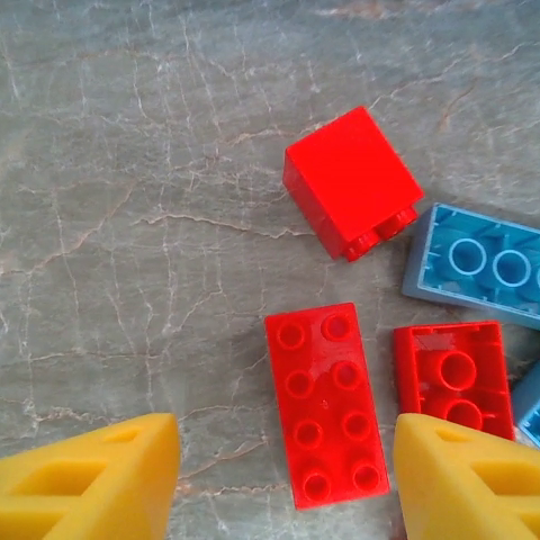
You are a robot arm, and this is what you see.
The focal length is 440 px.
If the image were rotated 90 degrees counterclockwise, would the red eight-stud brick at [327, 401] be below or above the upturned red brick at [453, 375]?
below
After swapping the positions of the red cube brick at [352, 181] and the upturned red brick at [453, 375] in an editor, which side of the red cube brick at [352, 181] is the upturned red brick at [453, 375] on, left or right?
left
